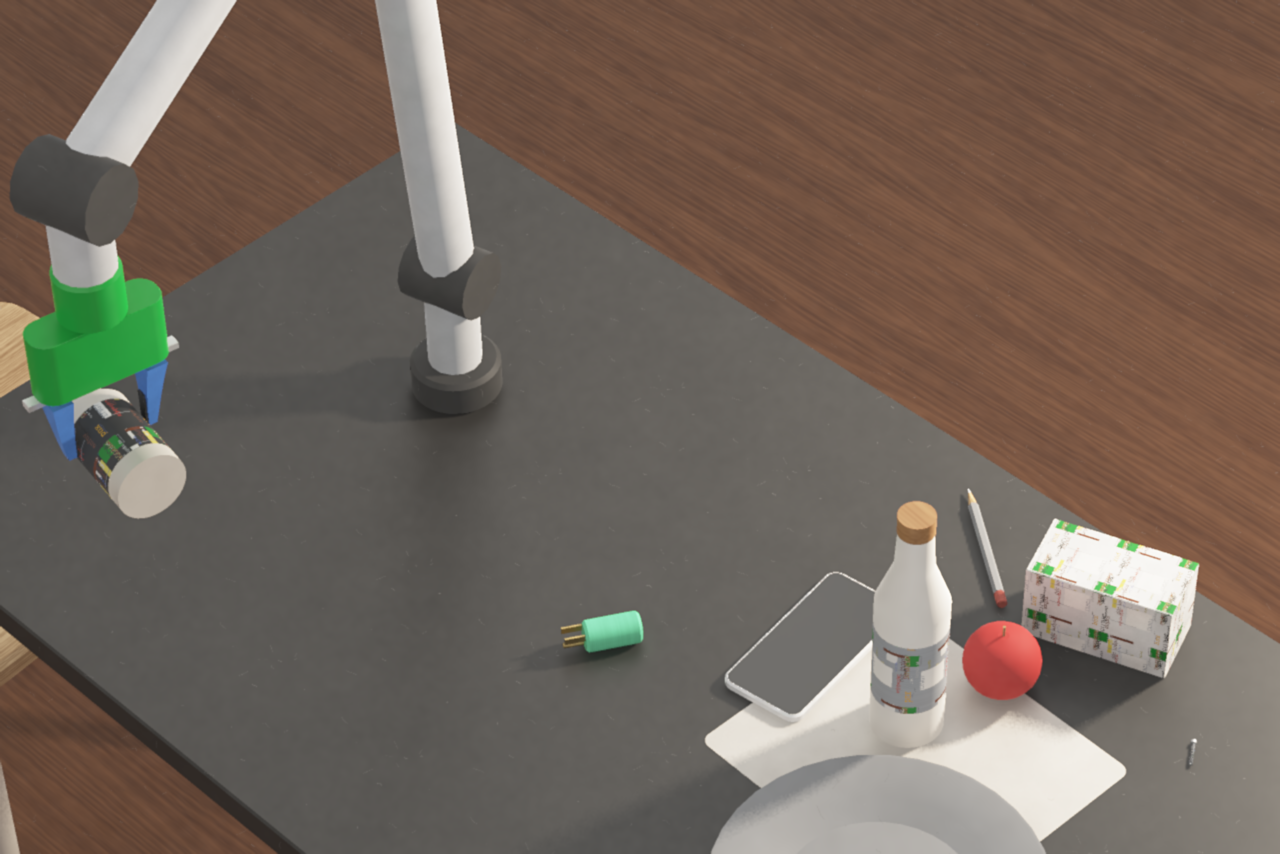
How far are the pencil at (986, 552) and the box at (1109, 597) from each other?
(1) 0.5 ft
(2) 0.7 ft
Answer: 1
How far away from the viewer does the pencil at (986, 552) sit?
(1) 9.8 ft
(2) 20.0 ft
(3) 40.5 ft
(4) 82.3 ft
Answer: 1
Tell me how far into the scene the box at (1109, 597) sits, measured from the camera.
(1) 9.4 ft
(2) 15.4 ft
Answer: 1
What depth would a depth sensor at the camera report for the bottle at (910, 637)?
(1) 16.2 ft
(2) 9.1 ft
Answer: 2
Work out how far the plug at (606, 632) is from the camera's viewpoint.
(1) 4.7 ft
(2) 9.6 ft
(3) 19.4 ft
Answer: 2
